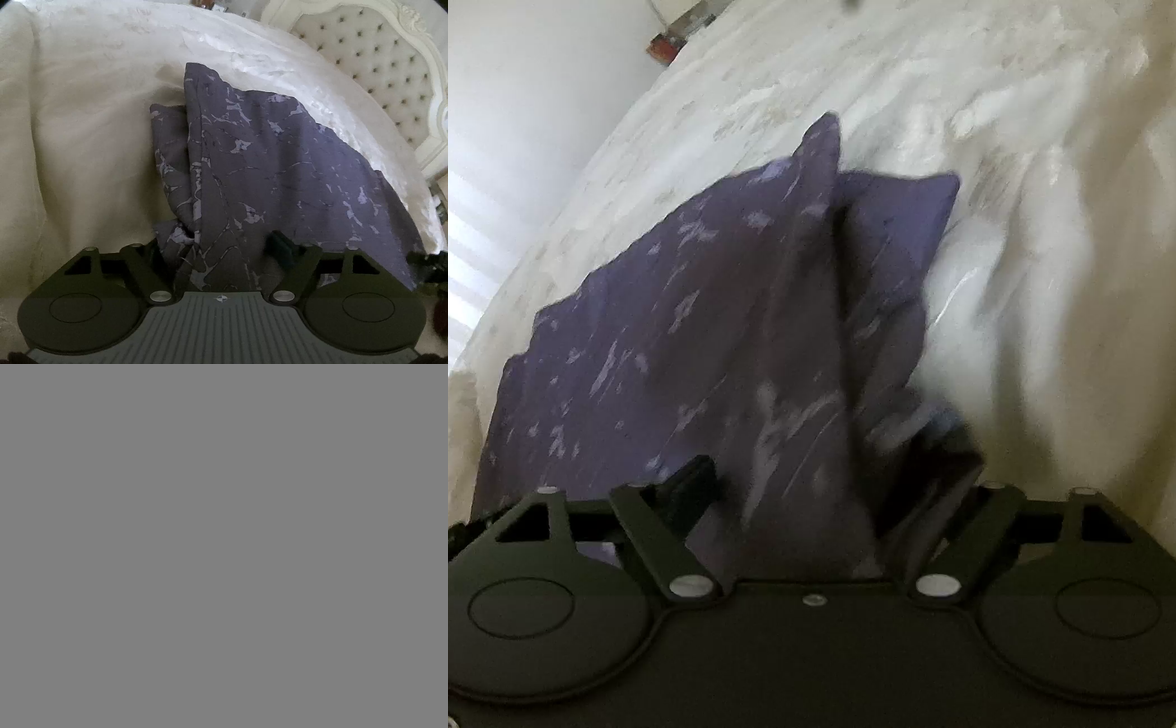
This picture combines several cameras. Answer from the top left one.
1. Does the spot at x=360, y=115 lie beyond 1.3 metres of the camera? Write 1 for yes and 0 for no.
0
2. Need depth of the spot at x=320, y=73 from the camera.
roughly 0.808 metres
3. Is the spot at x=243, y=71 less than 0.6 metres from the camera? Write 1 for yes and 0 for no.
1
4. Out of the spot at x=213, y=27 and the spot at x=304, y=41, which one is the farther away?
the spot at x=304, y=41
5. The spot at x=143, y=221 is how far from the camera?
roughly 0.159 metres
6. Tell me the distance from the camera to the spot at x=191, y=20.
roughly 0.498 metres
